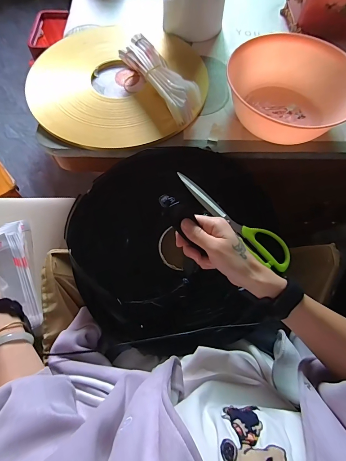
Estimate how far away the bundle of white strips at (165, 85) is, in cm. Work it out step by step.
Opposite edges: (132, 36), (197, 112)
True size ≈ 19.7 cm
Size in pixels = √((197 - 132)² + (112 - 36)²) = 100 px
Focal length ≈ 270 px
Depth = focal length × true size / size in pixels = 270 × 19.7 / 100 = 53.2 cm
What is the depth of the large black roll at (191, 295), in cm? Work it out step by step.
Opposite edges: (65, 228), (276, 228)
True size ≈ 38.0 cm
Size in pixels = 276 - 65 = 211 px
Depth = focal length × true size / size in pixels = 270 × 38.0 / 211 = 48.6 cm
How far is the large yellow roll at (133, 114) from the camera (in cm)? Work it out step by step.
Opposite edges: (25, 94), (209, 81)
True size ≈ 39.3 cm
Size in pixels = √((209 - 25)² + (94 - 81)²) = 184 px
Depth = focal length × true size / size in pixels = 270 × 39.3 / 184 = 57.7 cm
